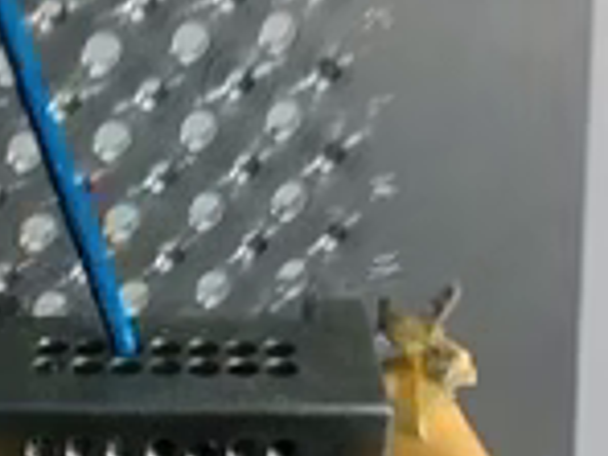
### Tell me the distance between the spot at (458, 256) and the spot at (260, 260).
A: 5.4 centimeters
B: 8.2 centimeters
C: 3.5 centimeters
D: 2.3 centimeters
A: 5.4 centimeters

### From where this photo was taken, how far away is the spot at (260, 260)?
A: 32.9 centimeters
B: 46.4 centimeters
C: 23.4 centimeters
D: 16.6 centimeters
A: 32.9 centimeters

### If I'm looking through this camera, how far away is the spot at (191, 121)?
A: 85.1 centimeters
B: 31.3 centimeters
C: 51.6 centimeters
B: 31.3 centimeters

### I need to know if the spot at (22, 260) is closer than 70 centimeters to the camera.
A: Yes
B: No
A: Yes

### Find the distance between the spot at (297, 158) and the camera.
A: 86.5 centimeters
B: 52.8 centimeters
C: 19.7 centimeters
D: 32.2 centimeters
D: 32.2 centimeters

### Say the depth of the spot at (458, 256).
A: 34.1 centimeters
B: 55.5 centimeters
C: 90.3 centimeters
A: 34.1 centimeters

